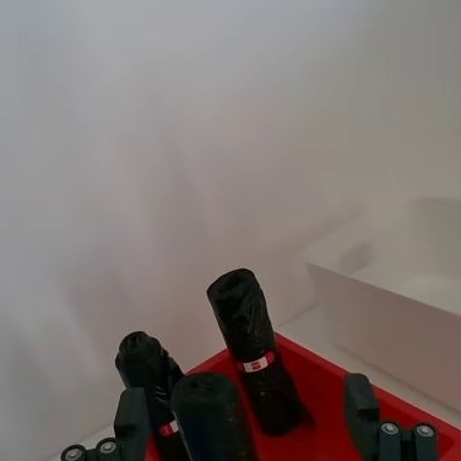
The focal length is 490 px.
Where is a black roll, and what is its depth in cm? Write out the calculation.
Pixel: (236, 294)
Edge pixels: (235, 361), (276, 345)
Size in the image = √((276 − 235)² + (361 − 345)²) = 44 px
Real size ≈ 3.8 cm
Distance from the camera = focal length × real size / size in the image = 490 × 3.8 / 44 = 42.3 cm
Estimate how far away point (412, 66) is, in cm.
66.6
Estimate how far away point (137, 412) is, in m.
0.17
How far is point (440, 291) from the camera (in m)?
0.59
